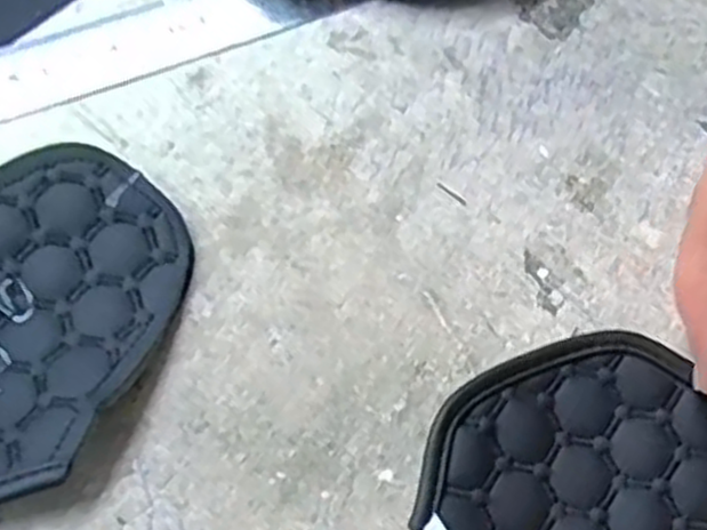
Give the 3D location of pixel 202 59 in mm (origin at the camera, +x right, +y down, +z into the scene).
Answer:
(-46, -64, 290)

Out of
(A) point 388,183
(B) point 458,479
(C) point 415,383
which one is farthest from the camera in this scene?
(A) point 388,183

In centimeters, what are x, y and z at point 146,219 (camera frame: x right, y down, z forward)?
(-5.7, -1.2, 25.8)

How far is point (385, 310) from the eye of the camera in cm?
25.0

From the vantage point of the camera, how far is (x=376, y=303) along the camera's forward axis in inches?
9.88

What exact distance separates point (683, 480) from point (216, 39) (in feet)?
0.637

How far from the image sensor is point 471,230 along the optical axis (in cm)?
26.1

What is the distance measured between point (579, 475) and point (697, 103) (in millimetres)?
133

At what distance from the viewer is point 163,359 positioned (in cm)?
24.5

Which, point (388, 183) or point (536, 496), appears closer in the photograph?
point (536, 496)

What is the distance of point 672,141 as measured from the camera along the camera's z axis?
0.273 meters

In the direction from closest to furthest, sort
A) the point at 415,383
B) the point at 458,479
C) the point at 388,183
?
1. the point at 458,479
2. the point at 415,383
3. the point at 388,183

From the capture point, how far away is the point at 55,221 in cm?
25.9

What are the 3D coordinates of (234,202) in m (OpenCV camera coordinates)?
(-0.034, -0.018, 0.267)

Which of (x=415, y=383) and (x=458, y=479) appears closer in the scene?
(x=458, y=479)

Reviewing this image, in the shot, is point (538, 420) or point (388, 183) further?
point (388, 183)

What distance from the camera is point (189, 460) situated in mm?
232

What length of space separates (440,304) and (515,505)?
6.1 centimetres

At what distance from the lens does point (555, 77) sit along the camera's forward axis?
0.286m

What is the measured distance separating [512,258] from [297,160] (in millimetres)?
71

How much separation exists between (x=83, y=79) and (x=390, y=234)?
10.7 cm

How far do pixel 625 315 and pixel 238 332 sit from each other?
0.108 meters

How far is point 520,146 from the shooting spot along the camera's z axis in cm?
27.4
